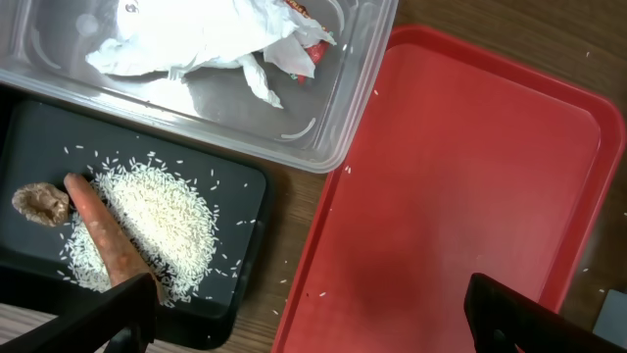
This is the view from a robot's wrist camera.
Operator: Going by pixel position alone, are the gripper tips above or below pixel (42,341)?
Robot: above
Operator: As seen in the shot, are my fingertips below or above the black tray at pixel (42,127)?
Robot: below
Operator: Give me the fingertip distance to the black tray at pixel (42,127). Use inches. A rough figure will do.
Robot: 13 inches
